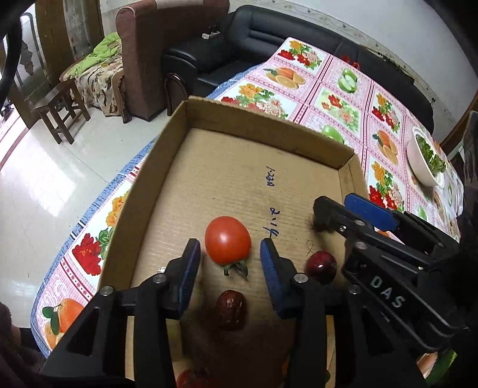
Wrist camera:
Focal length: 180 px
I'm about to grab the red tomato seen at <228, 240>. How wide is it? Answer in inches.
Approx. 1.3 in
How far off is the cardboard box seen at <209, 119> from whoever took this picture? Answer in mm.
Approx. 183 mm
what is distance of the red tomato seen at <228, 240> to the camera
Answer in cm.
Approx. 11.6 cm
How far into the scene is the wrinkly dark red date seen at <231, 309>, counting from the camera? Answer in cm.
Approx. 10.5 cm
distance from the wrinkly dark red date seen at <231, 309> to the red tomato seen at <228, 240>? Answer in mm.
Approx. 48 mm
